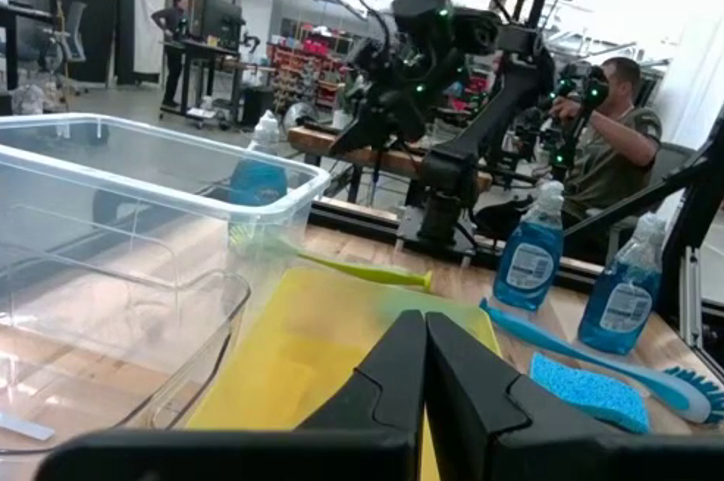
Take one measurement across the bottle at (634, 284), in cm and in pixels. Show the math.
True size ~ 6.4 cm
Opposite edges: (603, 272), (656, 294)
Size in pixels = sqrt((656 - 603)**2 + (294 - 272)**2) = 57 px
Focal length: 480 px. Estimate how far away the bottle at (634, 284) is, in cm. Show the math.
Distance = focal length * true size / size in pixels = 480 * 6.4 / 57 = 53.9 cm
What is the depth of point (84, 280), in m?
0.357
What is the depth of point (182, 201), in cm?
30.9
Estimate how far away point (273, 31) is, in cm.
434.7
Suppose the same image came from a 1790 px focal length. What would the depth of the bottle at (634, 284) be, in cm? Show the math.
Distance = focal length * true size / size in pixels = 1790 * 6.4 / 57 = 201.0 cm
